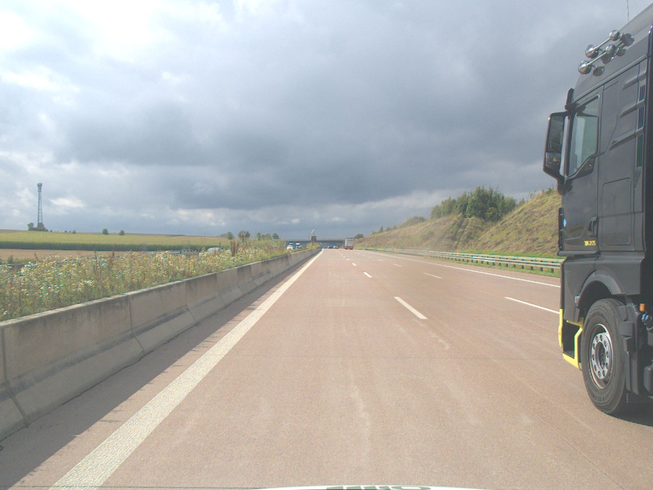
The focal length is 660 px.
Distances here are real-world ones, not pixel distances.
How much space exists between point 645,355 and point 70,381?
535 centimetres

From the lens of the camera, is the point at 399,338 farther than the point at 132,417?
Yes

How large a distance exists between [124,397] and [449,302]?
41.3 ft

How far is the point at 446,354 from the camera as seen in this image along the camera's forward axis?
947 cm

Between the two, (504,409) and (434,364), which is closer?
(504,409)

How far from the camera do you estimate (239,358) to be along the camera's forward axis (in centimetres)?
889

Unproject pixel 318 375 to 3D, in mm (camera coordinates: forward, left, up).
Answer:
(7840, 89, -1477)

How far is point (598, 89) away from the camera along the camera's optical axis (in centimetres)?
592

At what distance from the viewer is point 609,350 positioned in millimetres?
6222

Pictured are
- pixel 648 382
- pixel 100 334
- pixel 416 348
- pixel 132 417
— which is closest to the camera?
pixel 648 382

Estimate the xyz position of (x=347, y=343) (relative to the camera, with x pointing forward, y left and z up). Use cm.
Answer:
(1043, -34, -148)

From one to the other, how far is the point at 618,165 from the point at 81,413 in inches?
213

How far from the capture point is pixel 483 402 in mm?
6567

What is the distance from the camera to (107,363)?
301 inches

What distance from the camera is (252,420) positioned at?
5.78m

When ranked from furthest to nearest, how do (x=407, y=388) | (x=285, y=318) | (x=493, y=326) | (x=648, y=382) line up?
(x=285, y=318) > (x=493, y=326) > (x=407, y=388) > (x=648, y=382)

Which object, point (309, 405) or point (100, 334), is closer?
point (309, 405)

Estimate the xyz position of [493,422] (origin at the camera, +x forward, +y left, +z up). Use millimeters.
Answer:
(5825, -1482, -1497)

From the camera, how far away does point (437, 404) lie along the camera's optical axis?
6439 millimetres

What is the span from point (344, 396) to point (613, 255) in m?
2.94

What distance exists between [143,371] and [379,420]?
3.46 m

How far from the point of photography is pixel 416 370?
818cm

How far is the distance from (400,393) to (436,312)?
8712 millimetres
